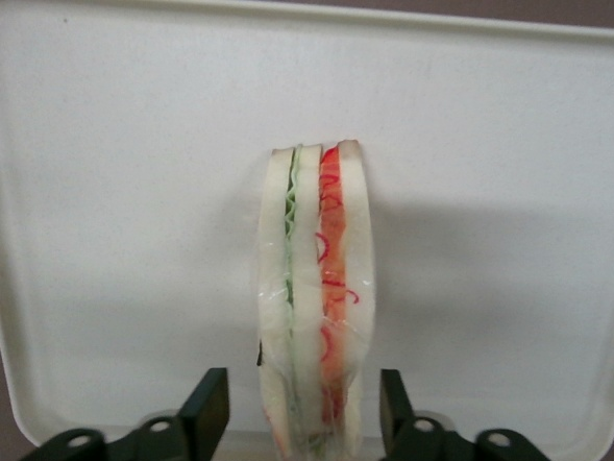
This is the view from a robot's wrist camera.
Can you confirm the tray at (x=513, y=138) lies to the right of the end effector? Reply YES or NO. YES.
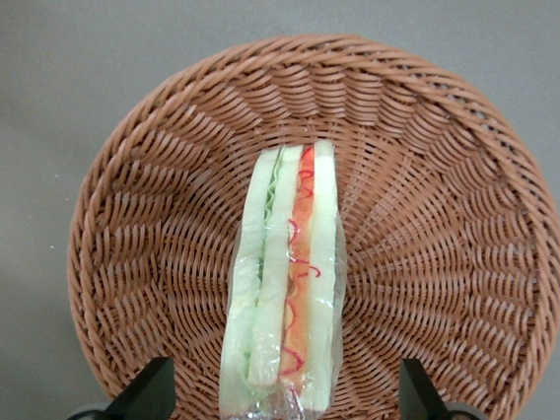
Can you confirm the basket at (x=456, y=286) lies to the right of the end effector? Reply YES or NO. YES.
